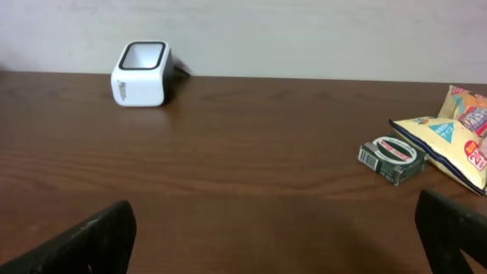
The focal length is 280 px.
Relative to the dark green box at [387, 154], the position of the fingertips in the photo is lower.
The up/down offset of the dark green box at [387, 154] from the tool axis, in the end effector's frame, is 11.6 cm down.
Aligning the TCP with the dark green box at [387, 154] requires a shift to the right.
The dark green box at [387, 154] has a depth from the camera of 35.3 cm.
